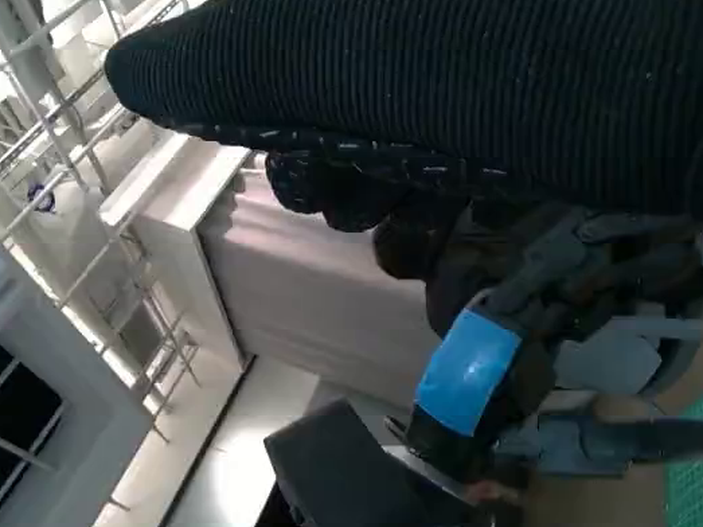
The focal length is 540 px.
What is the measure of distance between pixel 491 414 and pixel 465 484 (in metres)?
0.032

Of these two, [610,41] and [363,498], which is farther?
[363,498]

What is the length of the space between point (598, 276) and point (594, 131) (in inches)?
7.00

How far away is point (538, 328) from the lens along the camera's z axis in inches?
8.29

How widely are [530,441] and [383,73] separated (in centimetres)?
20.2

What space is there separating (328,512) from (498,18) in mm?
168

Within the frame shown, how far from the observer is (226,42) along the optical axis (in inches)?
2.84

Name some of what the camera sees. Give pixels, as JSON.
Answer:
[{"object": "glove", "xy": [464, 73]}]

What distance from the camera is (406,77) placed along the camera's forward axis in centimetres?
6.3

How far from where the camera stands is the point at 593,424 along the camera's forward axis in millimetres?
225

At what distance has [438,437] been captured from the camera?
0.209 m

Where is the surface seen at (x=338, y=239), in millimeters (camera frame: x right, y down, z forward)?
(-46, -80, 1879)

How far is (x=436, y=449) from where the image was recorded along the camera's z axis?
0.209 metres

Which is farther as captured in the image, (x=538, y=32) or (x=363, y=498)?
(x=363, y=498)

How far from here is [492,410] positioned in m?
0.207

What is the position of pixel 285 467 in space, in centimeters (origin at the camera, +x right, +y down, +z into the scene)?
(-2.4, 7.5, 19.6)

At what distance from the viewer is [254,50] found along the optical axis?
71 millimetres
